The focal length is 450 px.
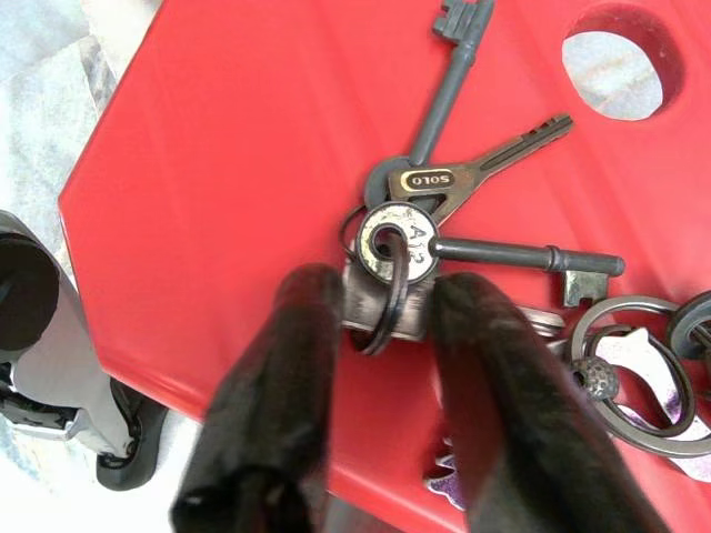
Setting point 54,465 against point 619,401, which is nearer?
point 619,401

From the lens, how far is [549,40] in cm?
12.2

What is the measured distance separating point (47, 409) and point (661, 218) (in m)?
0.422

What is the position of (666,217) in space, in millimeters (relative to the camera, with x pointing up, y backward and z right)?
(10, -110, 78)

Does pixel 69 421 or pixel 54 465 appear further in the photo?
pixel 54 465

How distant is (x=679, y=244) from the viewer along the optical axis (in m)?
0.107

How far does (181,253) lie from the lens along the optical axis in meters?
0.116

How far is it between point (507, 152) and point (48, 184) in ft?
2.293

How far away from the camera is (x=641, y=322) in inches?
4.28

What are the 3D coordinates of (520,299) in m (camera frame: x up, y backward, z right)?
(-0.011, -0.117, 0.044)

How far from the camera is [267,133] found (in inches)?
4.80

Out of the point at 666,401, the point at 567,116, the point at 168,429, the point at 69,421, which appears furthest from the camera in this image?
the point at 168,429

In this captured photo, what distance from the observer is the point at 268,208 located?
0.113m

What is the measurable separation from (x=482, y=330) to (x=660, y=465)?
0.057 meters

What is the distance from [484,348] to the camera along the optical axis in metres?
0.070

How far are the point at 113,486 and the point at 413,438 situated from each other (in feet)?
1.780

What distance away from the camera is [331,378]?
6.7cm

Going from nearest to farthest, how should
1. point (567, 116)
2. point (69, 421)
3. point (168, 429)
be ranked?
point (567, 116)
point (69, 421)
point (168, 429)

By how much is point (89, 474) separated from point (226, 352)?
1.923 feet

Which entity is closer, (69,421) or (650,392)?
(650,392)

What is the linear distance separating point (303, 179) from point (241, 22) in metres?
0.052

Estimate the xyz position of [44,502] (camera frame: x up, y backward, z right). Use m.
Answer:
(-0.303, -0.558, -0.380)

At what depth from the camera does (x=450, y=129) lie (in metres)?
0.120
